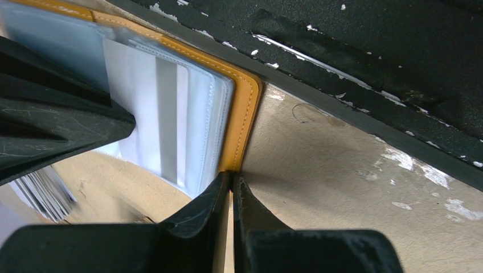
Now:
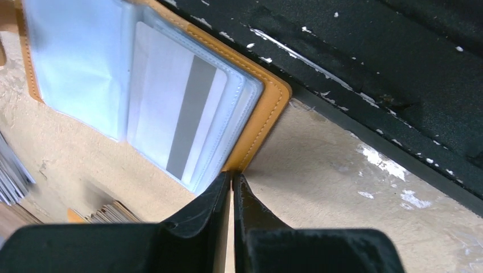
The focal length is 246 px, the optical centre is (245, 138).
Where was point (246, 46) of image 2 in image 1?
[251, 53]
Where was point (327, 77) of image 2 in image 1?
[341, 77]
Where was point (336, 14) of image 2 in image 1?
[343, 6]
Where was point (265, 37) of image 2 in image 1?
[268, 42]
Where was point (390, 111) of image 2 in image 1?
[420, 109]
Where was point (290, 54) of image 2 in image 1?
[298, 57]
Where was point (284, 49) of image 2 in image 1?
[290, 52]
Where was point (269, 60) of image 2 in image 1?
[276, 65]
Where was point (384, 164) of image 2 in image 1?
[420, 169]
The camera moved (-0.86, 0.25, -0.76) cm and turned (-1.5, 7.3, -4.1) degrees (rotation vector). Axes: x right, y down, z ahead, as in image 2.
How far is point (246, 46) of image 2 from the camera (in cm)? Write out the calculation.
In image 1: (251, 53)
Lens distortion: small
With the camera's turn undone = (251, 53) rotated by (1.5, -7.3, 4.1) degrees = (226, 45)
Parallax in x = 226 - 246 = -20 px
Pixels from centre = 226 - 245 = -19 px
Depth = (focal length * move right - pixels from centre * move ahead) / parallax = (246 * (-0.86) - (-19) * (-0.76)) / (-20) = (-211.56 - 14.44) / (-20) = -226 / (-20) = 11.3 cm
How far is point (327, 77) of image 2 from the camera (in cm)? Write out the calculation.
In image 1: (341, 77)
Lens distortion: small
With the camera's turn undone = (341, 77) rotated by (1.5, -7.3, 4.1) degrees = (311, 78)
Parallax in x = 311 - 327 = -16 px
Pixels from centre = 311 - 245 = 66 px
Depth = (focal length * move right - pixels from centre * move ahead) / parallax = (246 * (-0.86) - 66 * (-0.76)) / (-16) = (-211.56 - (-50.16)) / (-16) = -161.4 / (-16) = 10.1 cm
